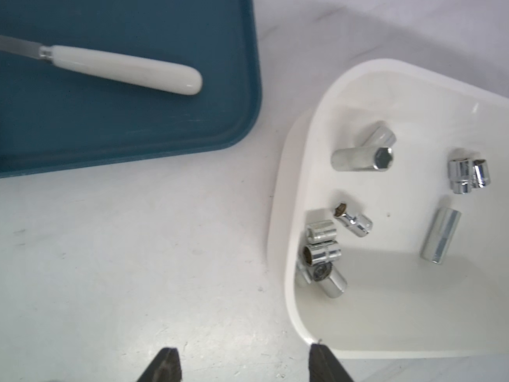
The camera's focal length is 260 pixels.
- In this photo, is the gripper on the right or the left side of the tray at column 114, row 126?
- right
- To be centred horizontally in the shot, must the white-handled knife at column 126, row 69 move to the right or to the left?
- right
